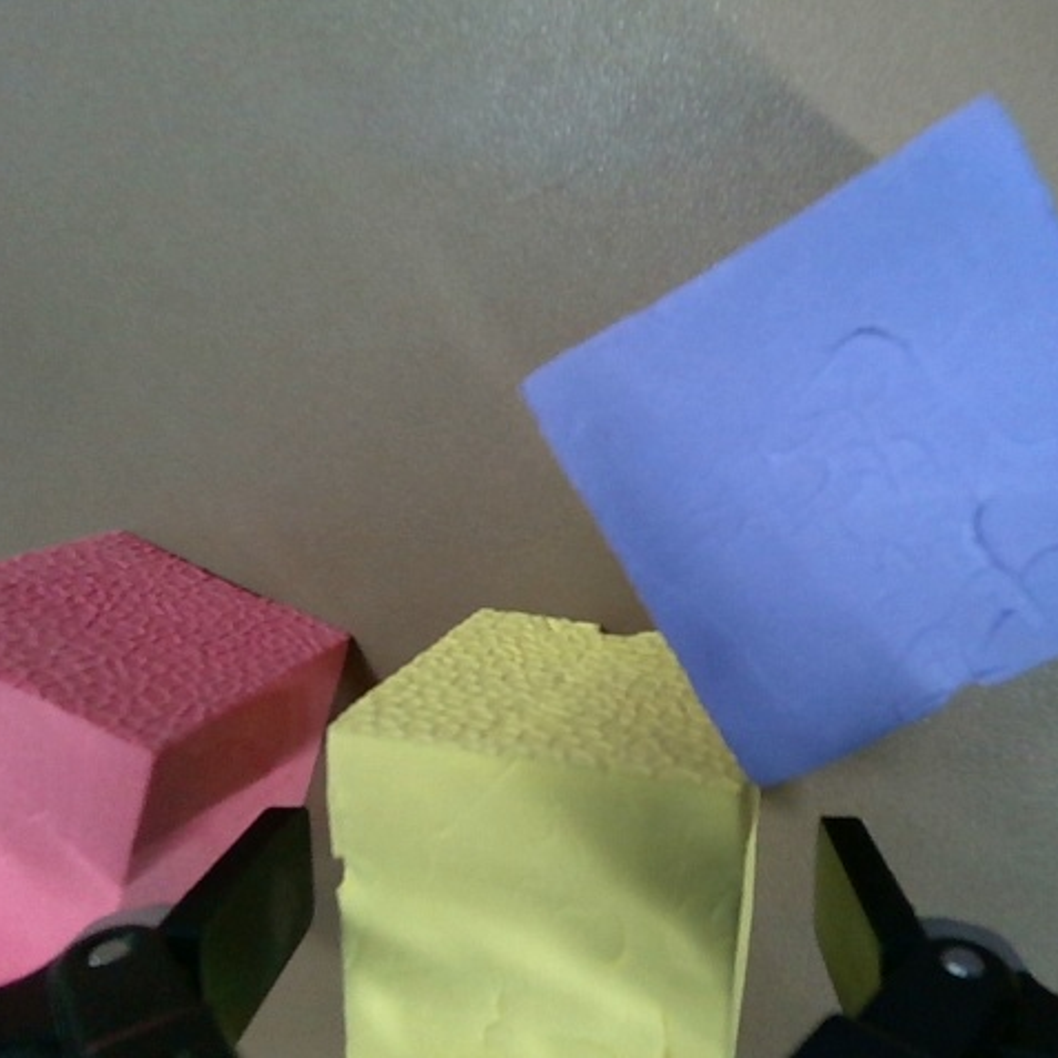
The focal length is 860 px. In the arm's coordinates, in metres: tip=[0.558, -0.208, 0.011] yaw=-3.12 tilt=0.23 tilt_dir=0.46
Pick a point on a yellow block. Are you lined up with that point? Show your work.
Yellow block: at (546, 808)
Going straight down, the gripper lands at: (565, 860)
Error right in the picture ≈ 0.011 m (measured in the arm's xy plane; from this camera angle, the point appears left of the landing spot)
Error up in the picture ≈ 0.034 m
Picture right, in the arm's axes = (cos(yaw), sin(yaw)) = (cos(-3.12), sin(-3.12)) = (-1.000, -0.022)
Picture up, in the arm's axes = (-sin(yaw), cos(yaw)) = (0.022, -1.000)
Move = error right × picture right + error up × picture up = 0.011 × (-1.000, -0.022) + 0.034 × (0.022, -1.000) = (-0.010, -0.034) m
Goal = tip + move = (0.558, -0.208) + (-0.010, -0.034) = (0.548, -0.242) m
Length of the move = √((-0.010)² + (-0.034)²) = 0.035 m
Lined up (within 0.02 m)? 0.035 ≥ 0.02, so no
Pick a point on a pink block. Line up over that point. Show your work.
Pink block: at (112, 704)
Going straight down, the gripper lands at: (565, 860)
Error right in the picture ≈ -0.063 m
Error up in the picture ≈ 0.041 m
Picture right, in the arm's axes = (cos(yaw), sin(yaw)) = (cos(-3.12), sin(-3.12)) = (-1.000, -0.022)
Picture up, in the arm's axes = (-sin(yaw), cos(yaw)) = (0.022, -1.000)
Move = error right × picture right + error up × picture up = -0.063 × (-1.000, -0.022) + 0.041 × (0.022, -1.000) = (0.064, -0.040) m
Goal = tip + move = (0.558, -0.208) + (0.064, -0.040) = (0.622, -0.248) m
Length of the move = √(0.064² + (-0.040)²) = 0.075 m
Lined up to begin with (within 0.02 m)? 0.075 ≥ 0.02, so no
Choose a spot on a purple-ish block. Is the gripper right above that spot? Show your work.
Purple-ish block: at (870, 464)
Going straight down, the gripper lands at: (565, 860)
Error right in the picture ≈ 0.051 m
Error up in the picture ≈ 0.081 m
Picture right, in the arm's axes = (cos(yaw), sin(yaw)) = (cos(-3.12), sin(-3.12)) = (-1.000, -0.022)
Picture up, in the arm's axes = (-sin(yaw), cos(yaw)) = (0.022, -1.000)
Move = error right × picture right + error up × picture up = 0.051 × (-1.000, -0.022) + 0.081 × (0.022, -1.000) = (-0.049, -0.082) m
Goal = tip + move = (0.558, -0.208) + (-0.049, -0.082) = (0.509, -0.290) m
Length of the move = √((-0.049)² + (-0.082)²) = 0.096 m
Lined up (within 0.02 m)? 0.096 ≥ 0.02, so no
